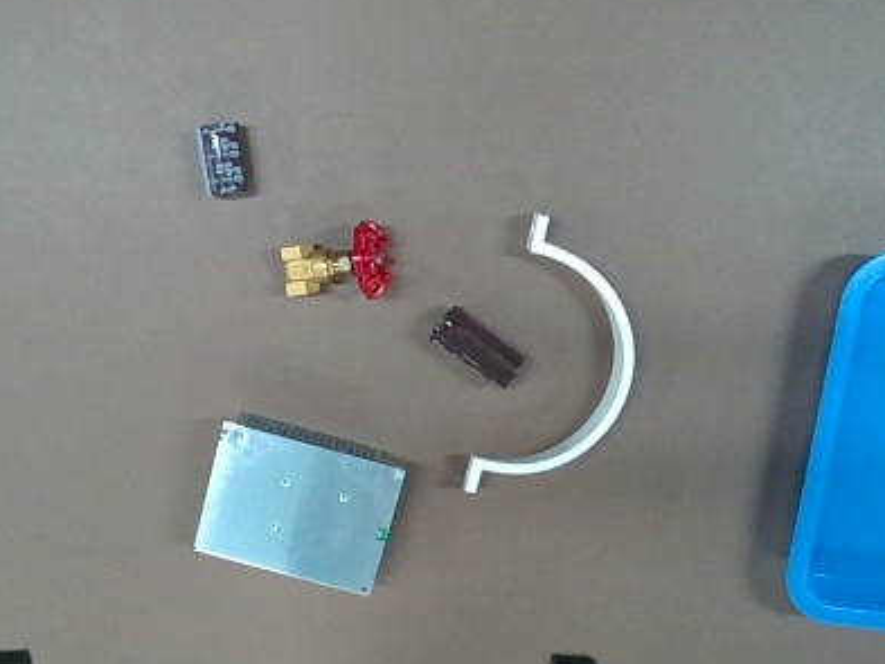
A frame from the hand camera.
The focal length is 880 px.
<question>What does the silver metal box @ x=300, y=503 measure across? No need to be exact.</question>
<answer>approx. 13 centimeters</answer>
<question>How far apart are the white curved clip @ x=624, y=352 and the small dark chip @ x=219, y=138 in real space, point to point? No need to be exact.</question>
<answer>approx. 31 centimeters</answer>
